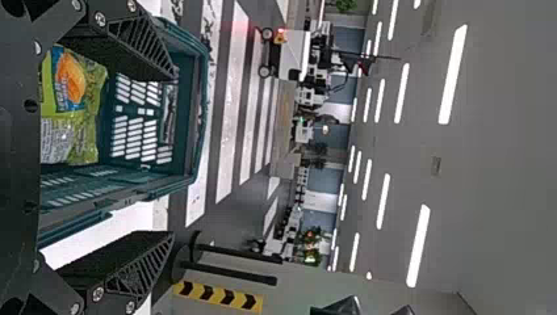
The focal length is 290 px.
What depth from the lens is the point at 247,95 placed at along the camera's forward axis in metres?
3.98

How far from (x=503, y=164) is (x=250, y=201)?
145.05 inches

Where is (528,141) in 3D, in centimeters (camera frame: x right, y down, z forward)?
(197.4, -11.9, 222.7)

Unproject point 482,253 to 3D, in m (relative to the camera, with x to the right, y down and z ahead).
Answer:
(1.866, 0.897, 2.580)

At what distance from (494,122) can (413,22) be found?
417.3 centimetres

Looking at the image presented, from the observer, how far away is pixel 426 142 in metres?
4.33

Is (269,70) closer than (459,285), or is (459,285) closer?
(459,285)

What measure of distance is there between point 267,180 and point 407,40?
14.345 ft

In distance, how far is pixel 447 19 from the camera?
4190 mm

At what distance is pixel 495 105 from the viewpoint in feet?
8.89

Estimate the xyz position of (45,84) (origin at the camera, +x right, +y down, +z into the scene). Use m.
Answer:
(-0.242, -0.074, 0.292)

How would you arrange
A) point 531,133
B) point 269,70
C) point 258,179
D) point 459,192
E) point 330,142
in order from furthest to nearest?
1. point 330,142
2. point 258,179
3. point 269,70
4. point 459,192
5. point 531,133

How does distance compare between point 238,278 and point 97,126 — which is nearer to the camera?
point 97,126

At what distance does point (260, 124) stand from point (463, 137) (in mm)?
3059

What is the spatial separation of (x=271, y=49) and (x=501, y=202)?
137.67 inches

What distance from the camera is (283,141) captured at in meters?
7.55

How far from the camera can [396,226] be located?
17.122 feet

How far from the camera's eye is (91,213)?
0.25m

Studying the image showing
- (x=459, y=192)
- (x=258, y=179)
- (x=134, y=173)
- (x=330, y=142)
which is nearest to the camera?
(x=134, y=173)

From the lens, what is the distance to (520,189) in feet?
7.34

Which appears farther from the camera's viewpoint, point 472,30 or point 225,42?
point 472,30

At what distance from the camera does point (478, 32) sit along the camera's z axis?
3.23 metres

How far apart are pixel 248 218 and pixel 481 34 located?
430.1 centimetres
